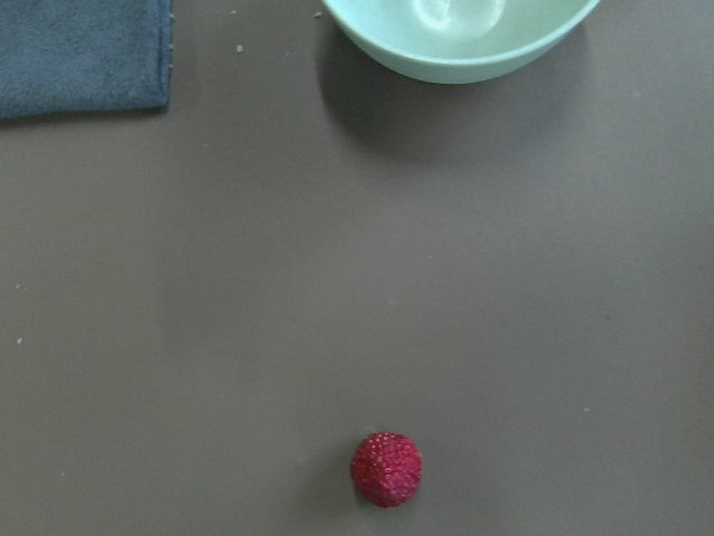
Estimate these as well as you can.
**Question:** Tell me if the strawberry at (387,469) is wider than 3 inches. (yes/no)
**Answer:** No.

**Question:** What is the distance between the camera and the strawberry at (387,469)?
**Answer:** Around 22.6 centimetres.

